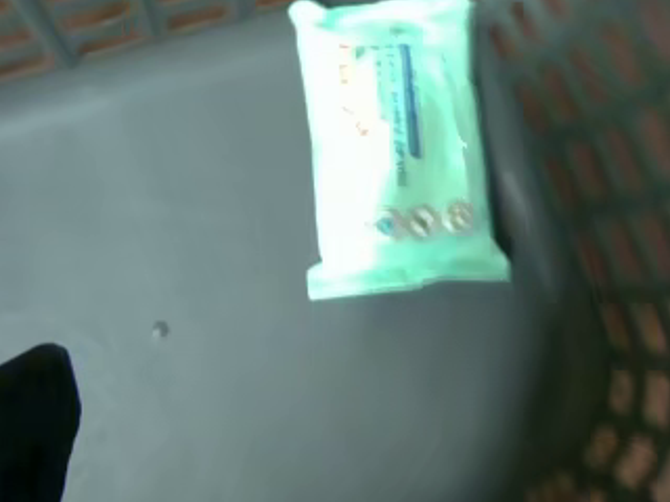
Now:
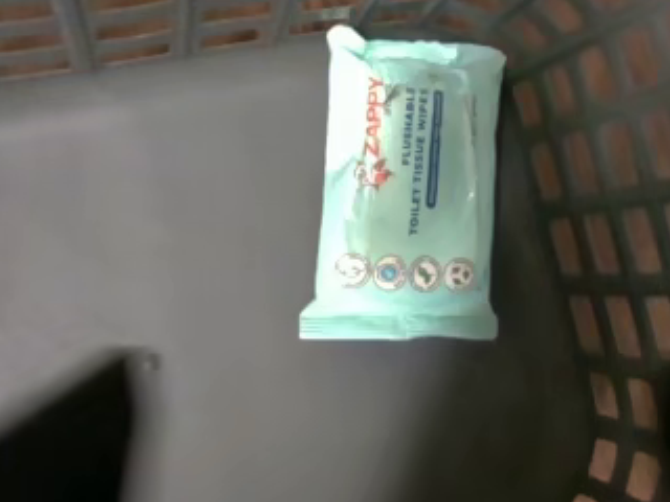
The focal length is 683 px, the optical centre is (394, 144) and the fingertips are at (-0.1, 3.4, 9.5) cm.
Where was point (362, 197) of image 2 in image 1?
[349, 157]
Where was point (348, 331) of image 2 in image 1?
[357, 287]
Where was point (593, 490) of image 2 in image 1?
[614, 420]
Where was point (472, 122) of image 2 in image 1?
[444, 69]
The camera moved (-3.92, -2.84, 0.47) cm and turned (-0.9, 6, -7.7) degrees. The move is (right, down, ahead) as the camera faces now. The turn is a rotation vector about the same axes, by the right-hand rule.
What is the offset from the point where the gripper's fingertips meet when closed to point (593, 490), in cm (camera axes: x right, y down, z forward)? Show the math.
Same point in image 1: (614, 420)
Lens distortion: small
With the camera's turn undone = (614, 420) rotated by (0.9, -6, 7.7) degrees = (500, 422)
Disparity in x = 500 - 593 = -93 px
Pixels from centre = 500 - 394 = 106 px
Depth = (focal length * move right - pixels from centre * move ahead) / disparity = (683 * (-3.92) - 106 * 0.47) / (-93) = (-2677.36 - 49.82) / (-93) = -2727.18 / (-93) = 29.3 cm
Right of the camera ≈ 8.6 cm
Down from the camera ≈ 15.0 cm
Offset = (right, down, depth) - fingertips = (8.6, 15.0, 29.3) - (-0.1, 3.4, 9.5) = (8.7, 11.6, 19.8) cm
If I closed now, would that point be between the fingertips? no
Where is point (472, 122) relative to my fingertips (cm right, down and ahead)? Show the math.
Same point in image 1: (444, 69)
Lens distortion: small
With the camera's turn undone = (444, 69) rotated by (0.9, -6, 7.7) degrees = (383, 61)
Disparity in x = 383 - 472 = -89 px
Pixels from centre = 383 - 394 = -11 px
Depth = (focal length * move right - pixels from centre * move ahead) / disparity = (683 * (-3.92) - (-11) * 0.47) / (-89) = (-2677.36 - (-5.17)) / (-89) = -2672.19 / (-89) = 30.0 cm
Right of the camera = (x - centre x) * depth / focal length = (472 - 394) * 30.0 / 683 = 3.4 cm
Down from the camera = (y - centre y) * depth / focal length = (122 - 144) * 30.0 / 683 = -1.0 cm
Offset = (right, down, depth) - fingertips = (3.4, -1.0, 30.0) - (-0.1, 3.4, 9.5) = (3.5, -4.4, 20.5) cm
If I closed now, would that point be between the fingertips? no
